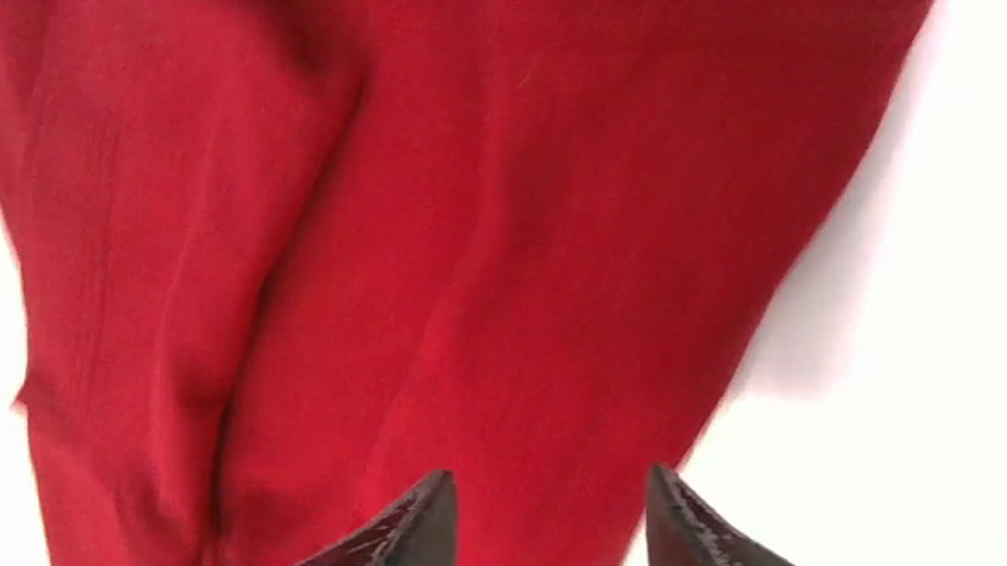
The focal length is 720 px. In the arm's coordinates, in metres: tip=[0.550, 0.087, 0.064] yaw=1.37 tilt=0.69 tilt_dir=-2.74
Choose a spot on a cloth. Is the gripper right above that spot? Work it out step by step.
Cloth: pixel (370, 217)
Spot straight below the gripper: (624, 419)
Gap right in the picture ≈ -0.077 m
Gap up in the picture ≈ 0.048 m
Picture right, in the arm's axes = (cos(yaw), sin(yaw)) = (cos(1.37), sin(1.37)) = (0.199, 0.980)
Picture up, in the arm's axes = (-sin(yaw), cos(yaw)) = (-0.980, 0.199)
Move = gap right × picture right + gap up × picture up = -0.077 × (0.199, 0.980) + 0.048 × (-0.980, 0.199) = (-0.062, -0.066) m
Goal = tip + move = (0.550, 0.087) + (-0.062, -0.066) = (0.488, 0.021) m
Length of the move = √((-0.062)² + (-0.066)²) = 0.091 m
Lined up (within 0.02 m)? 0.091 ≥ 0.02, so no
